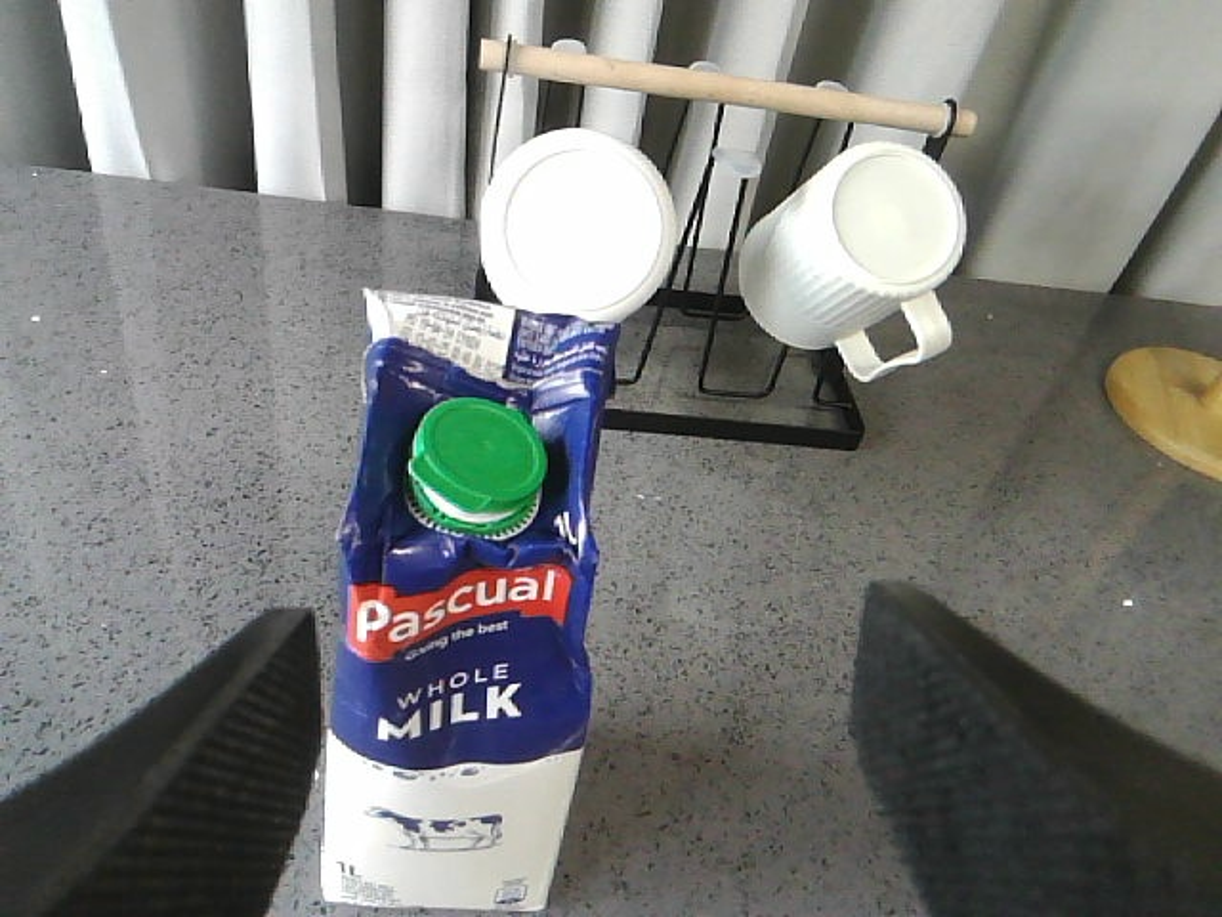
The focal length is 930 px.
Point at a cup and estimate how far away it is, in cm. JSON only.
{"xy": [854, 249], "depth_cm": 42.4}
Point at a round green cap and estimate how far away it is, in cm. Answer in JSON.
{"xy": [478, 467], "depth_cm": 20.5}
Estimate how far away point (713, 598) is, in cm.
43.6
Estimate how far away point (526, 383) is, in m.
0.239
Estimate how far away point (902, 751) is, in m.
0.096
